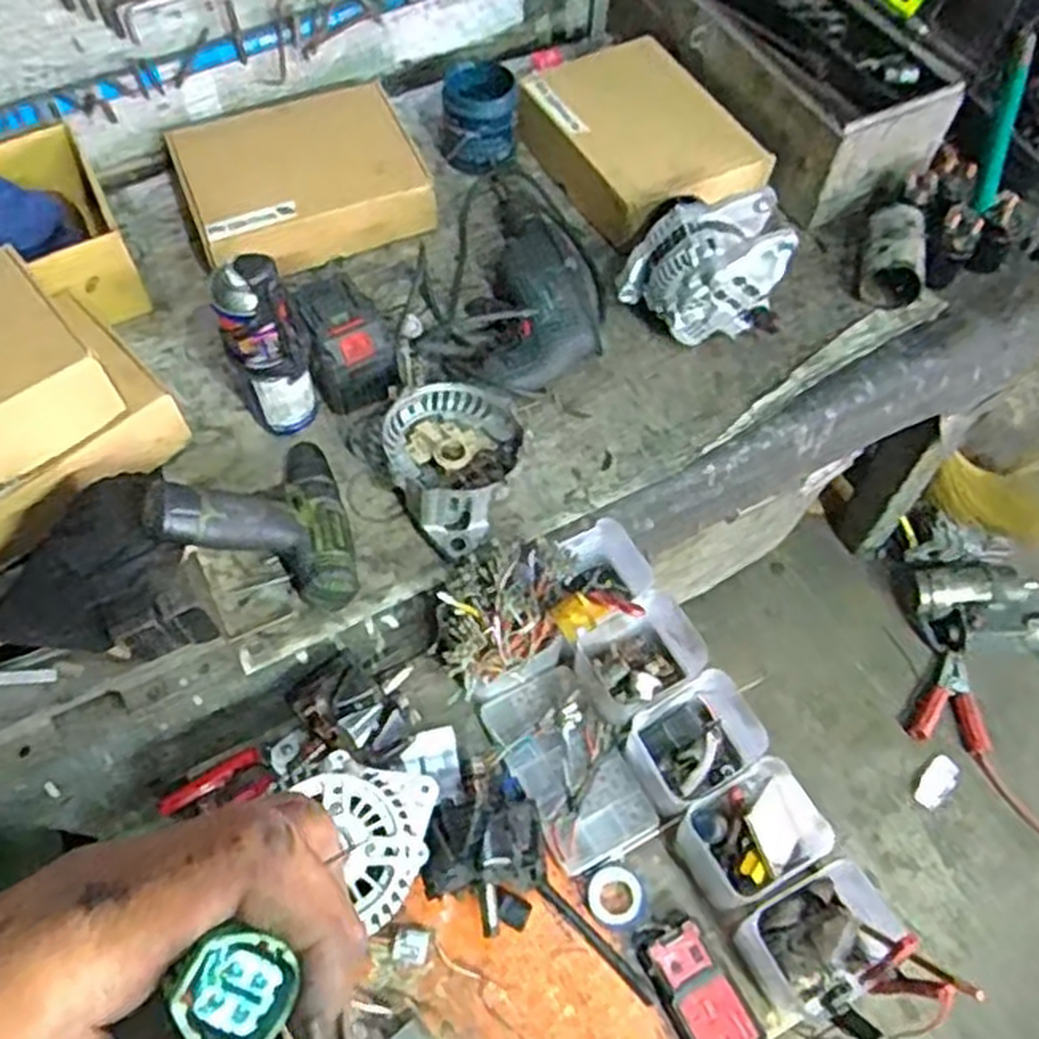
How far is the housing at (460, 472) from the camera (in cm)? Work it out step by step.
Edge pixels: (452, 382), (452, 561)
Physical size: about 17.6 cm
Apparent size = 561 - 382 = 179 px
Focal length: about 890 px
Distance from the camera = focal length * physical size / apparent size = 890 * 17.6 / 179 = 87.5 cm
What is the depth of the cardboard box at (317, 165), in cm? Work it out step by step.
Edge pixels: (189, 217), (422, 157)
Physical size: about 28.7 cm
Apparent size = sqrt((422 - 189)^2 + (217 - 157)^2) = 241 px
Distance from the camera = focal length * physical size / apparent size = 890 * 28.7 / 241 = 106.0 cm
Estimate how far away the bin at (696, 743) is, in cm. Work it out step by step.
Edge pixels: (637, 778), (748, 704)
Physical size: about 12.2 cm
Apparent size = sqrt((748 - 637)^2 + (778 - 704)^2) = 133 px
Distance from the camera = focal length * physical size / apparent size = 890 * 12.2 / 133 = 81.6 cm
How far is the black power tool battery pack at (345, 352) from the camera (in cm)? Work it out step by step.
Edge pixels: (331, 272), (366, 407)
Physical size: about 14.4 cm
Apparent size = sqrt((366 - 331)^2 + (407 - 272)^2) = 139 px
Distance from the camera = focal length * physical size / apparent size = 890 * 14.4 / 139 = 92.2 cm
